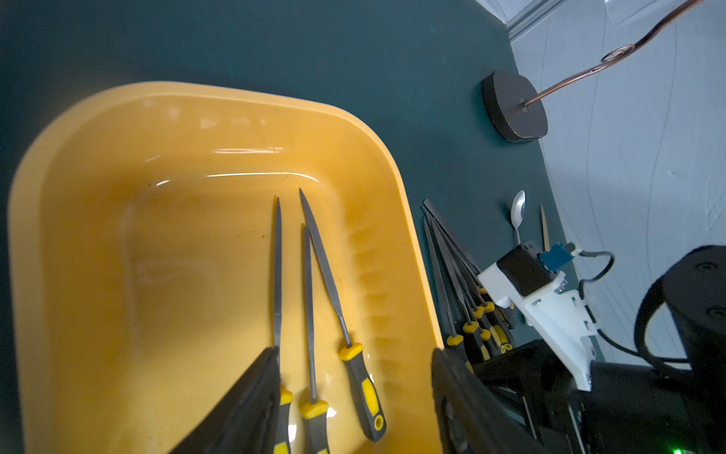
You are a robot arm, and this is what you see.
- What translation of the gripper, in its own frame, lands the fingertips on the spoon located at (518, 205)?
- 23.4cm to the right, 6.3cm down, 28.2cm forward
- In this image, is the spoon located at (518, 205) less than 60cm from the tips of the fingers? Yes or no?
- Yes
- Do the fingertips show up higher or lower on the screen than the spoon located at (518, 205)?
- Lower
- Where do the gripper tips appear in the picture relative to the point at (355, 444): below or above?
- Above
